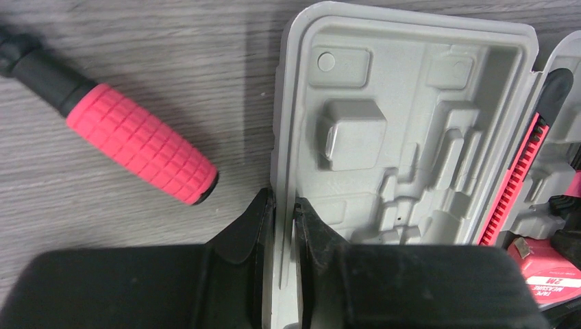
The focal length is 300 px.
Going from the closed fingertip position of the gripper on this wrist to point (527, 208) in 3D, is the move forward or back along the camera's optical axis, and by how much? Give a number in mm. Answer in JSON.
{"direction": "forward", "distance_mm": 54}

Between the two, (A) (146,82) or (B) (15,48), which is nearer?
(B) (15,48)

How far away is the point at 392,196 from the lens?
0.16 meters

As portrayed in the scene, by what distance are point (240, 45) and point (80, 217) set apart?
10.2cm

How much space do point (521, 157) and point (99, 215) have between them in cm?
22.7

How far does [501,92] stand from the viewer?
14.7cm

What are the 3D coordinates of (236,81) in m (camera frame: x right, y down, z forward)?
(-0.023, -0.035, 0.125)

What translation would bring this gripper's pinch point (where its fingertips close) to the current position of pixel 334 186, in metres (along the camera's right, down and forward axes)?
(0.026, -0.007, 0.005)

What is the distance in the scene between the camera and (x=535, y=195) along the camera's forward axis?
0.635ft

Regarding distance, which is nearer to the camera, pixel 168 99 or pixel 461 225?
pixel 168 99

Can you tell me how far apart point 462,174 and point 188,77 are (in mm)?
149

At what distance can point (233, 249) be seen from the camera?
0.252 ft

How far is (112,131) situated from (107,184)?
38 mm

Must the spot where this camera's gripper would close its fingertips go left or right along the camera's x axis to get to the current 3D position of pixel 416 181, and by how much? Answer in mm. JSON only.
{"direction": "right", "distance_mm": 74}

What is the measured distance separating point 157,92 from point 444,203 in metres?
0.17

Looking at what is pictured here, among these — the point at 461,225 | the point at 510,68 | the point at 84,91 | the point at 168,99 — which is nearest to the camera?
the point at 84,91

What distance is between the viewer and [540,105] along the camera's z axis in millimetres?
157

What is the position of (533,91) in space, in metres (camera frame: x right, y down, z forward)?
(0.123, -0.037, 0.148)

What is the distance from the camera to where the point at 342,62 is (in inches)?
5.04

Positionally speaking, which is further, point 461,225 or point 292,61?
point 461,225

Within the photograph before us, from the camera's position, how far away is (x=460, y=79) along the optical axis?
0.478 ft

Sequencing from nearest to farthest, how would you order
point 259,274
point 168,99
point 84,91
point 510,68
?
point 259,274, point 84,91, point 168,99, point 510,68

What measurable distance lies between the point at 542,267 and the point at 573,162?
0.08m

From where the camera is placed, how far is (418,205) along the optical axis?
171mm

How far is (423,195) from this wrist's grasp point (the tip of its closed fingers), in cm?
8.2

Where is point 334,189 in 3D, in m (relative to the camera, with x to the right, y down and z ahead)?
(0.023, 0.013, 0.155)

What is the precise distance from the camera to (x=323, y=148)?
0.13m
